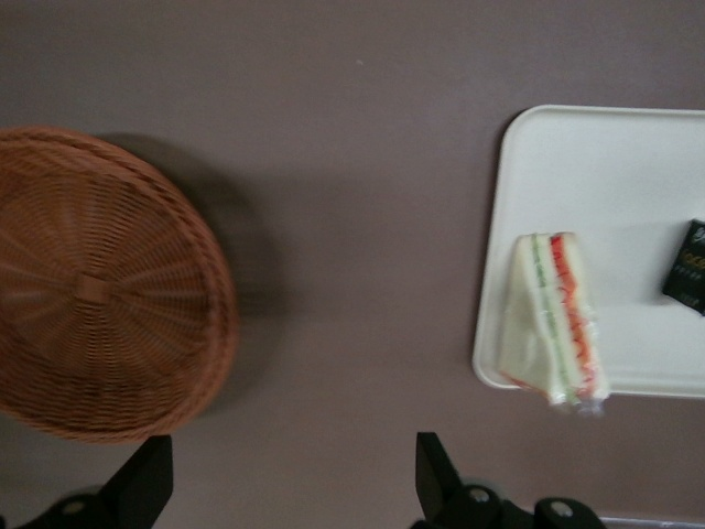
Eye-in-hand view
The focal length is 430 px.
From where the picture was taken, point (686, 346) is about 41.5 cm away.
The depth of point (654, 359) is 42.1 cm.
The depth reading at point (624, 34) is 33.9 cm.
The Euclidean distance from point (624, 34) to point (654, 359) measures 30.0 cm.
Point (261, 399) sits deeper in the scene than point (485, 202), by 7.0 cm.
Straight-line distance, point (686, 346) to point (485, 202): 25.0 cm.
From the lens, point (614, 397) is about 43.7 cm away.
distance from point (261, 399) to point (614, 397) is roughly 36.6 cm
